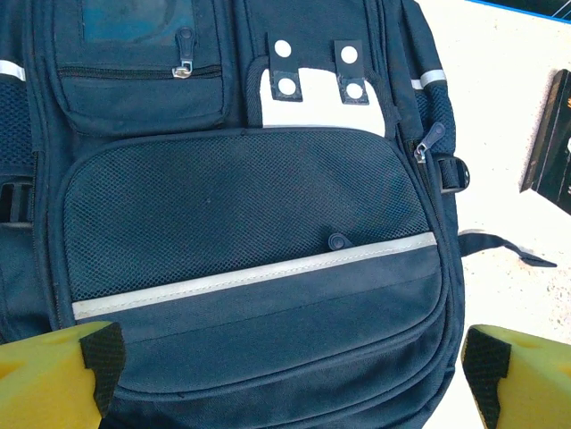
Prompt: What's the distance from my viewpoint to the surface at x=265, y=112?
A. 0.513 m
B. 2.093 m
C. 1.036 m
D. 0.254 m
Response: D. 0.254 m

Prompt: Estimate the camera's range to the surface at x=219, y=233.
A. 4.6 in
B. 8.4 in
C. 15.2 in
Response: B. 8.4 in

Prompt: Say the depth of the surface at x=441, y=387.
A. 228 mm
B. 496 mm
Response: A. 228 mm

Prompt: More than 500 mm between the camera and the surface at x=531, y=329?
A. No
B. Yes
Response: A. No

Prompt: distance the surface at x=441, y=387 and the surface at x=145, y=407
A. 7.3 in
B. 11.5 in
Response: A. 7.3 in

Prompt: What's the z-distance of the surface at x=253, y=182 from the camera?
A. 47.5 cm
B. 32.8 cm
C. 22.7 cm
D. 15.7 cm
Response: C. 22.7 cm

